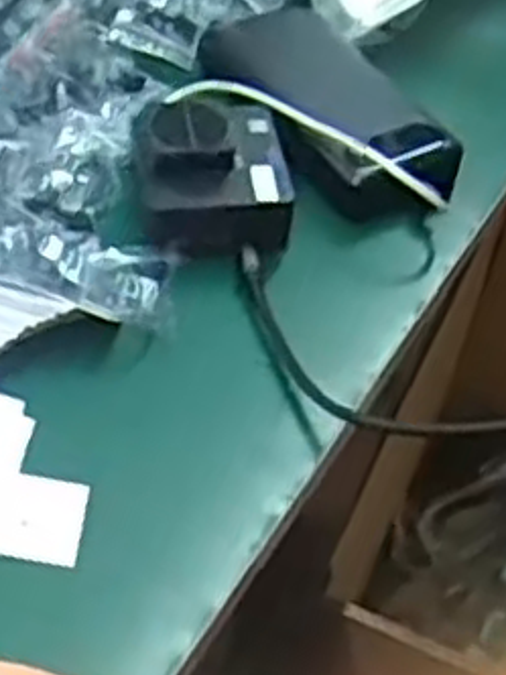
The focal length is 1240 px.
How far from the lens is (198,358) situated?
569 millimetres

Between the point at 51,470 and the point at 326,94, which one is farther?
the point at 326,94

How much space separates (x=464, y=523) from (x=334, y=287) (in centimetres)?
41.1

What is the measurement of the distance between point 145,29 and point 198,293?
198 mm

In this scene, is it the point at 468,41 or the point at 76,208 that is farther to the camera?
the point at 468,41

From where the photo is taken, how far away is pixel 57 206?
0.615m

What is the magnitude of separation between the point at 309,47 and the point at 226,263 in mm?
191

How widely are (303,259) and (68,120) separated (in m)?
0.143

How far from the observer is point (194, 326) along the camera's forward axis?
0.580 meters

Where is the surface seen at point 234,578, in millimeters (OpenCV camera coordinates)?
(-8, 96, 499)

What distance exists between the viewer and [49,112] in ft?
2.176

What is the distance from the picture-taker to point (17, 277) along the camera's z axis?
22.28 inches

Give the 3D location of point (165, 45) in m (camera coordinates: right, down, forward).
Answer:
(-0.051, -0.169, 0.716)

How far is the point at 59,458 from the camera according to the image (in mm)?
513

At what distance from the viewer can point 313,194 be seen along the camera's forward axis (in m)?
0.643

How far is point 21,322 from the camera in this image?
0.543 m

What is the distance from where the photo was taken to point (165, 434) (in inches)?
21.13

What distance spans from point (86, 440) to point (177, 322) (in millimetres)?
83

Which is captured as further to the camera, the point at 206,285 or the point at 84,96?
the point at 84,96

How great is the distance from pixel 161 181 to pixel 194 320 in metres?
0.072

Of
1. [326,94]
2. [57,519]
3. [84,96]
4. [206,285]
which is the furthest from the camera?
[326,94]

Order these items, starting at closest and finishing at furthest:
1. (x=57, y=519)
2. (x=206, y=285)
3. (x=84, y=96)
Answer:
1. (x=57, y=519)
2. (x=206, y=285)
3. (x=84, y=96)

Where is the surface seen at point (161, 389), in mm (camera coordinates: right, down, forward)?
(-41, 23, 552)
